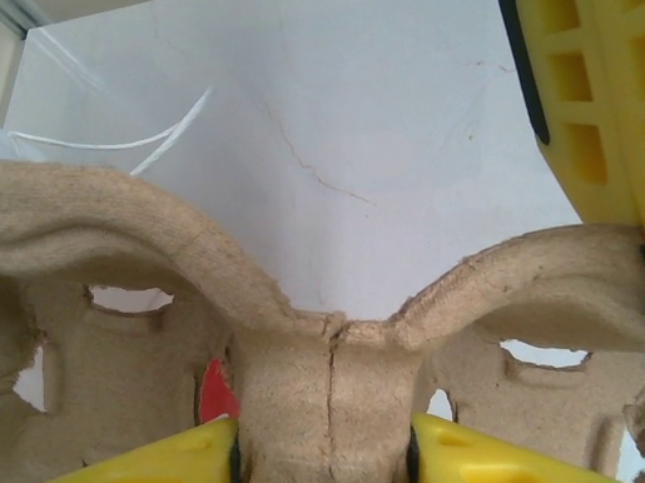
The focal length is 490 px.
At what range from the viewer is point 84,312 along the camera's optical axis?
0.11 meters

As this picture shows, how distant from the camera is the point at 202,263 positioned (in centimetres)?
6.9

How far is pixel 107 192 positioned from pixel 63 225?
1.0cm

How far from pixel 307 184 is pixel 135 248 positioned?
41.6 cm

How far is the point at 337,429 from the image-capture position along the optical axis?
6.9cm

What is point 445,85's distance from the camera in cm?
48.3

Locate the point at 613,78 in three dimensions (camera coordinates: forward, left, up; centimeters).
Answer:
(6.7, -3.9, 2.2)

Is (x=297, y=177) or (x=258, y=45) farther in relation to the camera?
(x=258, y=45)

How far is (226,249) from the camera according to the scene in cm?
6.9

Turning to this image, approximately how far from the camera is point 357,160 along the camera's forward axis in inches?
18.91

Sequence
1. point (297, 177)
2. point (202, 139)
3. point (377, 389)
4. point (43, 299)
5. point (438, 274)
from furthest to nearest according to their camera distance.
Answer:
point (202, 139) → point (297, 177) → point (438, 274) → point (43, 299) → point (377, 389)

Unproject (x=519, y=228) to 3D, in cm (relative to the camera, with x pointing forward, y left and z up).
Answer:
(41.7, -16.5, 1.1)

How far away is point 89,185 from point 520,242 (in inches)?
2.41

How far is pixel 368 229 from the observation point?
1.483ft

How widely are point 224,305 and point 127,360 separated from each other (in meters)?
0.05

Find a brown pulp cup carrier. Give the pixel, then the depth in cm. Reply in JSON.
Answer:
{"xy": [102, 247], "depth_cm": 7.6}

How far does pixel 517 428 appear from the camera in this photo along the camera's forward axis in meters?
0.10

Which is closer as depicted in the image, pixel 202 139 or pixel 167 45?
pixel 202 139
